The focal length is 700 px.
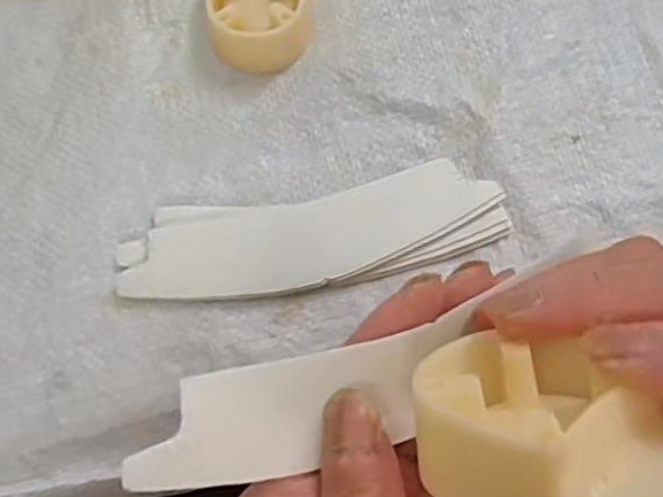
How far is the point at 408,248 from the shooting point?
11.39 inches

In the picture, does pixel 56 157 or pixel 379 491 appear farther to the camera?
pixel 56 157

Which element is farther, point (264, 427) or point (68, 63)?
point (68, 63)

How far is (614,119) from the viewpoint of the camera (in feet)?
1.008

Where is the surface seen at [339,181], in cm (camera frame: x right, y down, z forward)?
(0.4, -2.9, 30.3)

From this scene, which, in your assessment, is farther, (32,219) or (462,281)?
(32,219)

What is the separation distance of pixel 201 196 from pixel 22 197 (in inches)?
3.08

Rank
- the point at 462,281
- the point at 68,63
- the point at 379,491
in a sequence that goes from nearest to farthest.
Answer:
the point at 379,491, the point at 462,281, the point at 68,63

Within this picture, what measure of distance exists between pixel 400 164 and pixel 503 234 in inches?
2.12

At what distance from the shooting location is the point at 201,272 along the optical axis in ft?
0.948

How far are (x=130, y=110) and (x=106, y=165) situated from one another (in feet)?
0.090

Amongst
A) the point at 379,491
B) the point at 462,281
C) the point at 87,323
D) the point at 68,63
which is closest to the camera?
the point at 379,491

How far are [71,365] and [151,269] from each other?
4.9 centimetres

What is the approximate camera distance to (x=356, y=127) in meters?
0.309

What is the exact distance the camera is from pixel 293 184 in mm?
303

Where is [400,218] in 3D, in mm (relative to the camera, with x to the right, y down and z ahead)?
(29, -13, 293)

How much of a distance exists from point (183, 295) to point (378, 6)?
0.160m

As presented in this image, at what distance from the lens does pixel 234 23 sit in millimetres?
303

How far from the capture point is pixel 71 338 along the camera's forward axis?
28.7cm

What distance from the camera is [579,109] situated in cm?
30.9

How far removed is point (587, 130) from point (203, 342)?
0.190 metres

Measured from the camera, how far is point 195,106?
1.027ft

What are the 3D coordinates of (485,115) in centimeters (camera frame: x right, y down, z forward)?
(6.8, -5.9, 30.5)
